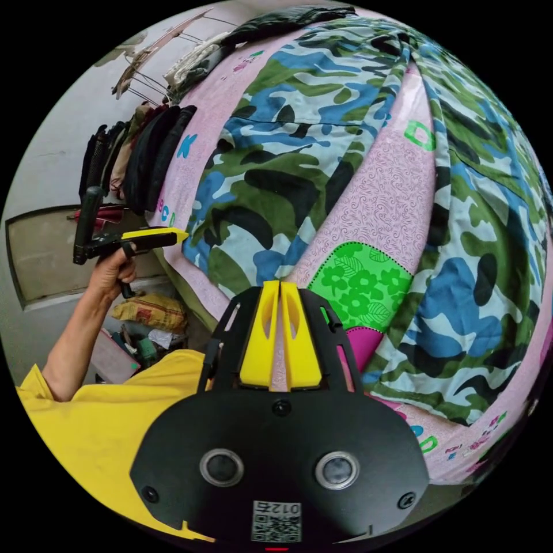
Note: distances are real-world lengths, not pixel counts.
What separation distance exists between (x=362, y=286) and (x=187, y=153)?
0.503 m

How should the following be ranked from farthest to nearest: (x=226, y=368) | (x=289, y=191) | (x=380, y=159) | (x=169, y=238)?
1. (x=169, y=238)
2. (x=289, y=191)
3. (x=380, y=159)
4. (x=226, y=368)

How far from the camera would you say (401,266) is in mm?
137

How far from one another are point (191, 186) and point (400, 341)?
18.09 inches

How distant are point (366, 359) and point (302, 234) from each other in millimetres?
167

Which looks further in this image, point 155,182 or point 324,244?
point 155,182

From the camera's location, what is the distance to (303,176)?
0.554ft

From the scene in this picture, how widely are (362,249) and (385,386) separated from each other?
0.556ft

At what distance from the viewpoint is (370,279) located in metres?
0.153

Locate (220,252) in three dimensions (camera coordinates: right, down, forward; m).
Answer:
(-0.096, -0.048, 0.257)

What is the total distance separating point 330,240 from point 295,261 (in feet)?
0.151

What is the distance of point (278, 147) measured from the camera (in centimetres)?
18.4

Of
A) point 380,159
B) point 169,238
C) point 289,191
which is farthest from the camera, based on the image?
point 169,238

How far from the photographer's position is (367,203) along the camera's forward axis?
14.0cm

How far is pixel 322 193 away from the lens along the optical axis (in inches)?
6.07

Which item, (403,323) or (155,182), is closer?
(403,323)

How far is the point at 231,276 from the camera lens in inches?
9.86

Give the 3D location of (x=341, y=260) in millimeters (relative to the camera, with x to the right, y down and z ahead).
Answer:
(67, -22, 162)

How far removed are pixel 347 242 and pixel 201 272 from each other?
26.9cm

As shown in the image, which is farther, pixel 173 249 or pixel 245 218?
pixel 173 249

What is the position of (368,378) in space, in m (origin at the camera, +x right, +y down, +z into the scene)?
(0.109, 0.117, 0.156)

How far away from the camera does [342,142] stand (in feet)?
0.447

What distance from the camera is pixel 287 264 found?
18.7 cm
